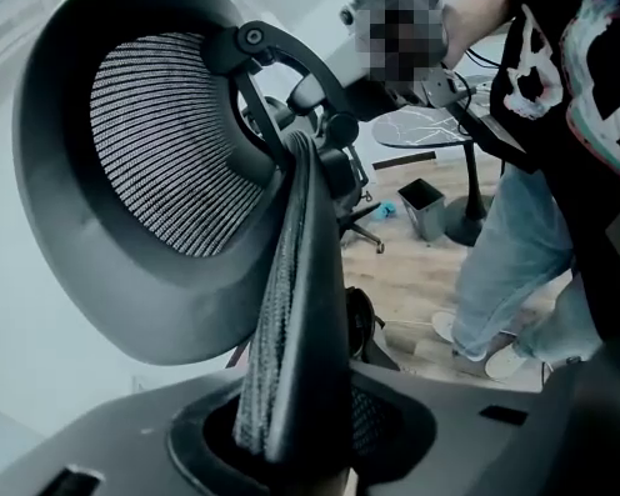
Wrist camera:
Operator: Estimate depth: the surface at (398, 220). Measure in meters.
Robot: It's roughly 1.319 meters from the lens.
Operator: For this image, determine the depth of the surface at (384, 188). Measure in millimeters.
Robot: The surface at (384, 188) sits about 1644 millimeters away.
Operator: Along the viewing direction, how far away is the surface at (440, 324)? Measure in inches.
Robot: Somewhere near 29.9 inches.
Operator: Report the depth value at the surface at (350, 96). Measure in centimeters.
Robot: It's 17.3 centimeters away.
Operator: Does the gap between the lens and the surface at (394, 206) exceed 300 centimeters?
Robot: no
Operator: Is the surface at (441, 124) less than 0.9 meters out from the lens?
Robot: yes
